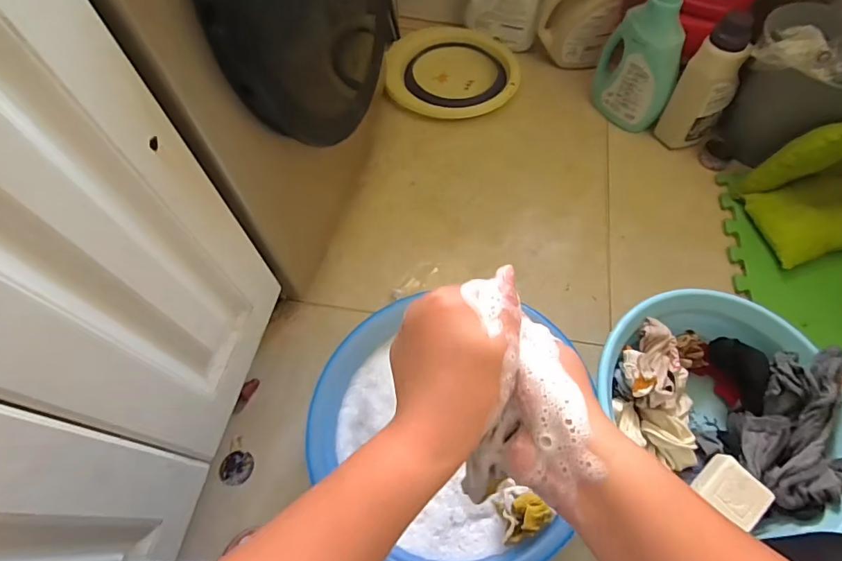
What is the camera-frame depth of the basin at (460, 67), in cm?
108.5
